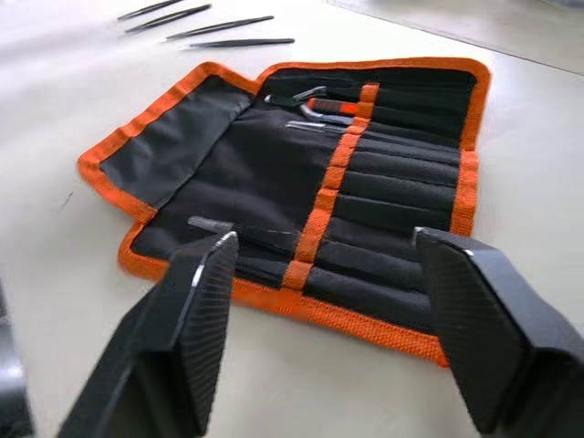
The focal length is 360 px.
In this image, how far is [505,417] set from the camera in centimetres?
6.4

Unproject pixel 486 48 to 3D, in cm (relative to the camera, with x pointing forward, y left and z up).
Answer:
(24.6, -13.5, 11.8)

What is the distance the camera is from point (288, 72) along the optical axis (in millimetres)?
250

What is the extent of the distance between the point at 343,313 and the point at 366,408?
3.2cm

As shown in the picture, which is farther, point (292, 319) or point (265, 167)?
point (265, 167)

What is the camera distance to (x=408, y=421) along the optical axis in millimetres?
105

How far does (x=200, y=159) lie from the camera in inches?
8.11

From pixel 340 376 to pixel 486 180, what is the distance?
0.116 meters

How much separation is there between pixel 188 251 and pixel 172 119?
0.174 m

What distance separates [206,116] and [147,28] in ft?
0.656

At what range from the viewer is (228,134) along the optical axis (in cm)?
21.8

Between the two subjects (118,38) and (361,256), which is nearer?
(361,256)

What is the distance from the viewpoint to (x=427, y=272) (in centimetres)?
9.7

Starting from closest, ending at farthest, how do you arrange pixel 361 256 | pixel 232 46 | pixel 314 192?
1. pixel 361 256
2. pixel 314 192
3. pixel 232 46

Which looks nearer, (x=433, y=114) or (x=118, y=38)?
(x=433, y=114)

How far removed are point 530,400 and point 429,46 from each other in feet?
0.834

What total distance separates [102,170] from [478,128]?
207 millimetres

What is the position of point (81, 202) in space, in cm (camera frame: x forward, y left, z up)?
(19.1, 11.3, 0.9)

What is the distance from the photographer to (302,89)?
23.9cm

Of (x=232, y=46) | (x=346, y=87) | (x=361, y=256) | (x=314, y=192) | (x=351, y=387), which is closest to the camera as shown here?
(x=351, y=387)

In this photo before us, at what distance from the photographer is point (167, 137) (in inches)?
8.64

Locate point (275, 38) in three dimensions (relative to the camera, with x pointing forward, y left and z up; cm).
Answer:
(29.1, 1.4, 14.6)

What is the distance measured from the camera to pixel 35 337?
0.142 m
